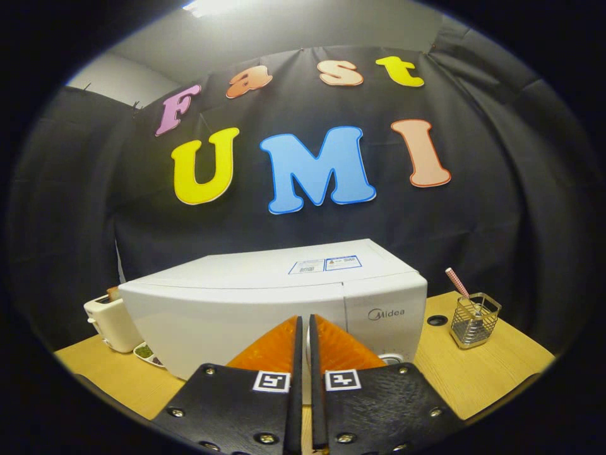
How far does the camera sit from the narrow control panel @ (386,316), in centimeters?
about 14.2cm

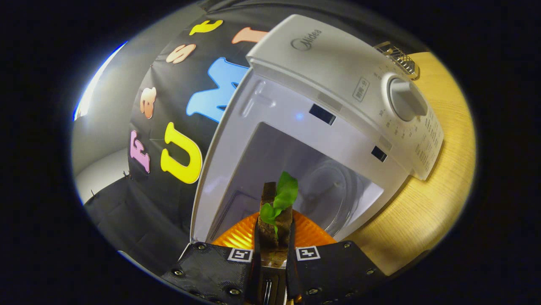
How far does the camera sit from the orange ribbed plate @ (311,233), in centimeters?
about 8.5cm

